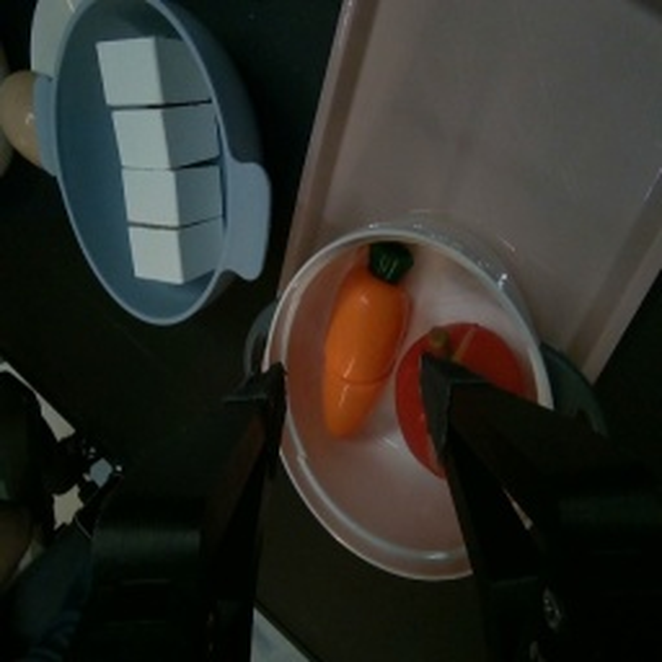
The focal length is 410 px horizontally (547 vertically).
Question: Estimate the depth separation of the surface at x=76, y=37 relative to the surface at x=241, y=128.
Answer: 29 millimeters

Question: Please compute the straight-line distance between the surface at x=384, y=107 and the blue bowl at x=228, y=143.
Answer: 72 millimeters

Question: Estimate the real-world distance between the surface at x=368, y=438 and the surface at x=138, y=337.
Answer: 201 millimeters

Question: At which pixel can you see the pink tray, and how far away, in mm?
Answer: x=492, y=130, 170 millimeters

